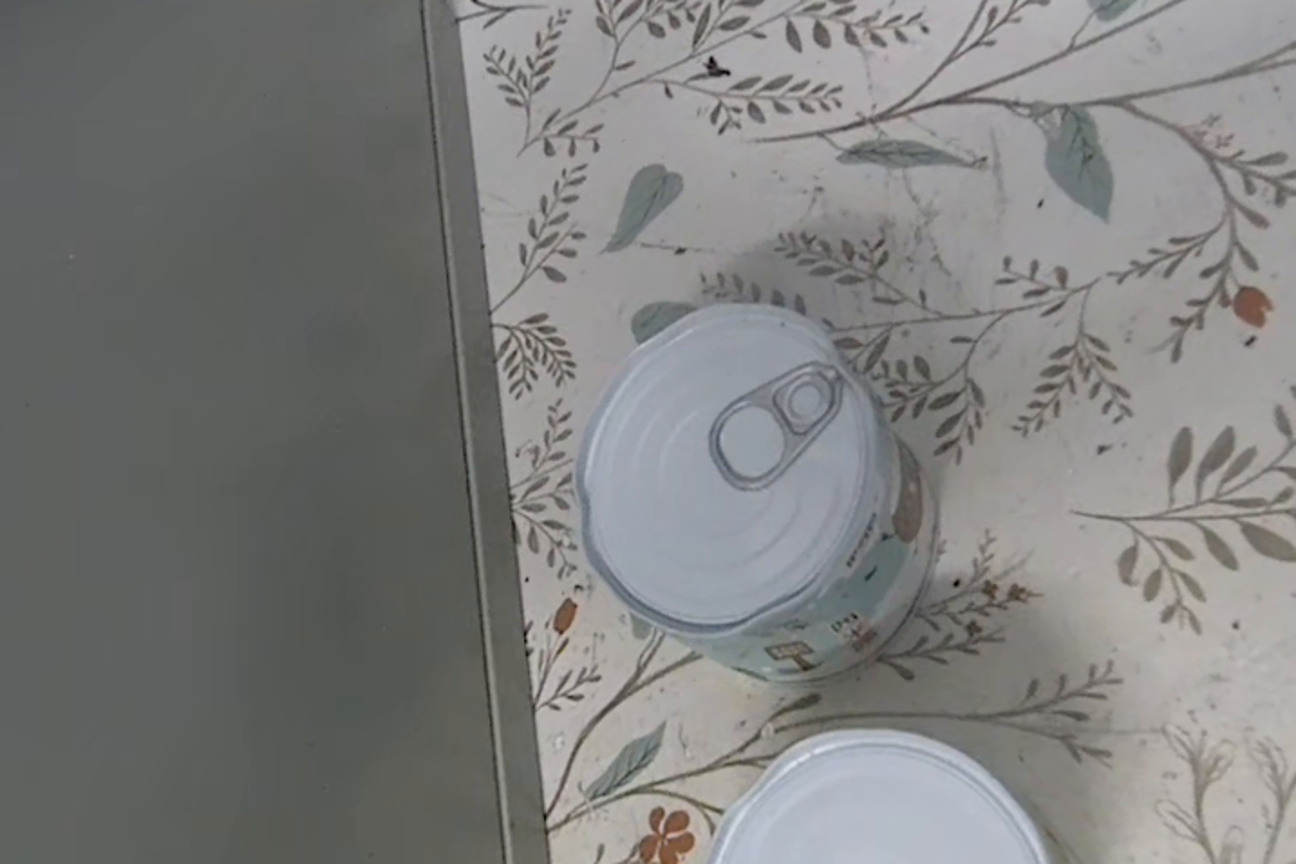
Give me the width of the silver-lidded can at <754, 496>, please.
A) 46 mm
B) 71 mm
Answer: B) 71 mm
